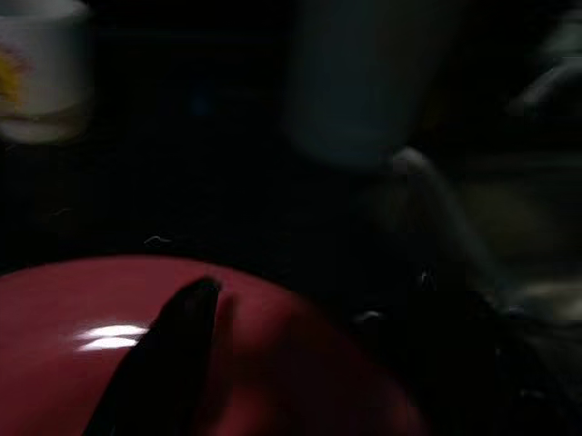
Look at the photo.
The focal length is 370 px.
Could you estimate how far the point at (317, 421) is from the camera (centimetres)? 12.8
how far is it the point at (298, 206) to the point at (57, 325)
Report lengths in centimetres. 15.0
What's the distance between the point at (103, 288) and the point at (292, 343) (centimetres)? 7.7
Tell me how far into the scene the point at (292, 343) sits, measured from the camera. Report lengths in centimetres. 14.0
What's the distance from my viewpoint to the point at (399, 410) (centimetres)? 12.0
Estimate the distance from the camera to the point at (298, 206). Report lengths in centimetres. 24.6
